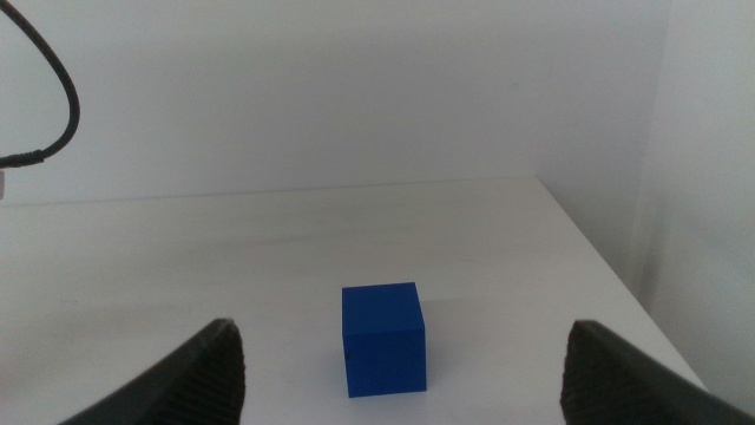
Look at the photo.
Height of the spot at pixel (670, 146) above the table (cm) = 4.9
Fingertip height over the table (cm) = 16.2
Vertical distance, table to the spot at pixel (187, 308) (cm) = 0.0
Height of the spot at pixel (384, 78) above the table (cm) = 13.3
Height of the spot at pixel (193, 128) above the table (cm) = 8.8
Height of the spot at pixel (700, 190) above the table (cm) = 2.3
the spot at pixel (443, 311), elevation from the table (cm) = 0.0
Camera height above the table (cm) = 24.0
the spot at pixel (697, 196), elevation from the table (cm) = 1.6
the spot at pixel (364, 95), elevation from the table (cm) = 11.5
